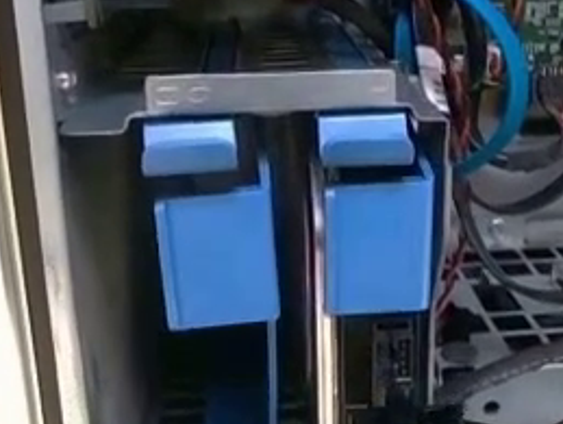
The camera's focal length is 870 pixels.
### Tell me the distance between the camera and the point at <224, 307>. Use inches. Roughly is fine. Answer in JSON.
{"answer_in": 6}

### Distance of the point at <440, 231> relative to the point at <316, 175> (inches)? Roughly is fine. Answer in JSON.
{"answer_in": 1}

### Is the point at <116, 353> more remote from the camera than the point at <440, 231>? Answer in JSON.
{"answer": true}

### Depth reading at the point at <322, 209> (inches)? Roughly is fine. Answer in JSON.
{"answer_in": 6}

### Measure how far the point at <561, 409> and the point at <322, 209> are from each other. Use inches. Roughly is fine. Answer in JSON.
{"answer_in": 5}

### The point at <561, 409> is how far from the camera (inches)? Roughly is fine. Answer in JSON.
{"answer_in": 10}

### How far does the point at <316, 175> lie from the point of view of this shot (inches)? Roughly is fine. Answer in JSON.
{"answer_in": 6}

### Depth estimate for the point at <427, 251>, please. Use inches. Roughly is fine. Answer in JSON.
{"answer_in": 6}

